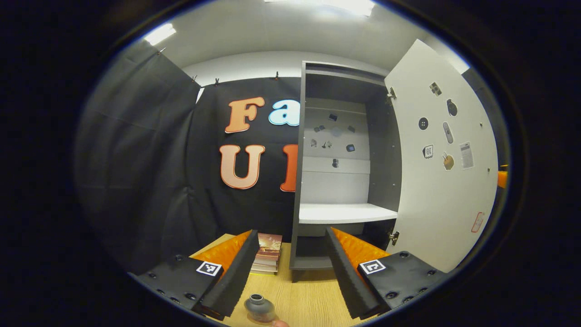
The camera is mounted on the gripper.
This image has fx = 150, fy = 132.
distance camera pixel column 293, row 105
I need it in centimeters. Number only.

96.5

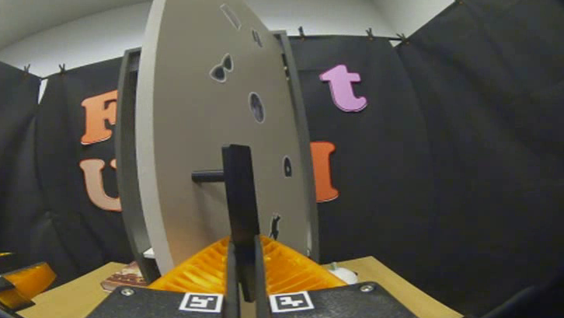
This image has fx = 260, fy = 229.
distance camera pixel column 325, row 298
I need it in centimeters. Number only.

6.9

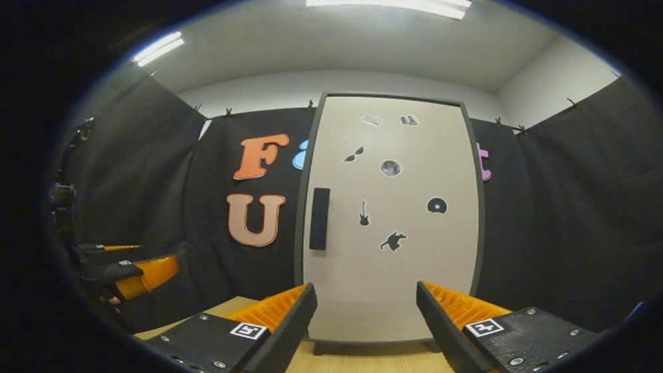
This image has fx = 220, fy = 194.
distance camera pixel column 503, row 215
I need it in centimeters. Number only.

88.3

